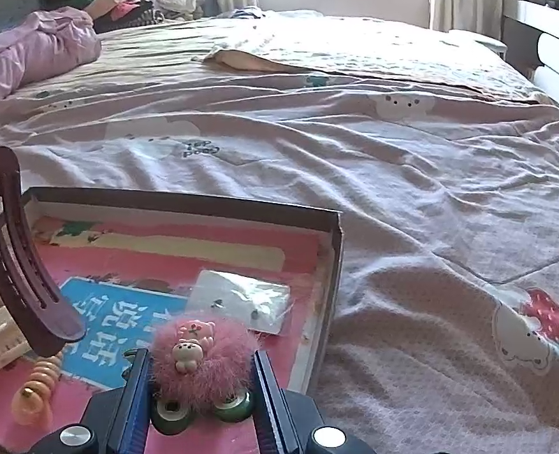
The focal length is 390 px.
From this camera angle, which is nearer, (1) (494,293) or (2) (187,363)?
(2) (187,363)

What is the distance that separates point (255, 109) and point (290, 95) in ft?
0.210

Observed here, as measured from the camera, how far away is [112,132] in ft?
1.715

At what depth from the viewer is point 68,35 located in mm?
1001

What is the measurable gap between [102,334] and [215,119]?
1.141 feet

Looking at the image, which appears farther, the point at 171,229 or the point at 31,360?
the point at 171,229

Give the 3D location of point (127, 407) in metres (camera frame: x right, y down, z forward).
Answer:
(-0.034, 0.042, 0.078)

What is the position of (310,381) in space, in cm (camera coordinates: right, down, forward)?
(1.8, 7.7, 18.8)

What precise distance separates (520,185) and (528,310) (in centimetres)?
20.2

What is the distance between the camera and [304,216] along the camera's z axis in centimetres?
29.5

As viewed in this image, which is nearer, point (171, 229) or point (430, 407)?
point (430, 407)

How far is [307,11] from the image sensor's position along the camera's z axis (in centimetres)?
243.9

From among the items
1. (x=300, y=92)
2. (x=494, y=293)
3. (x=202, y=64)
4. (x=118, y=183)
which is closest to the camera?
(x=494, y=293)

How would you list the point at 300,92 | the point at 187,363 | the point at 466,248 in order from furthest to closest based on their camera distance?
the point at 300,92, the point at 466,248, the point at 187,363

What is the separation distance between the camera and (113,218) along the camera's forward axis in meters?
0.338

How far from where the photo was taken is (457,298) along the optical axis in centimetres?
24.4

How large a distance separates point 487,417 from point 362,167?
0.287 meters

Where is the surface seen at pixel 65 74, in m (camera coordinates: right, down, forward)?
(-0.620, -0.483, 0.996)

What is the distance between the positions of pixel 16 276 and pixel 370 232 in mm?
249

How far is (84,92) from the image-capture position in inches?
26.22

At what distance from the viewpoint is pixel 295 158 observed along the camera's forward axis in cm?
43.0

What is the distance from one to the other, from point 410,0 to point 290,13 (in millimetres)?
853

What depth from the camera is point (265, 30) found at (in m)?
1.190
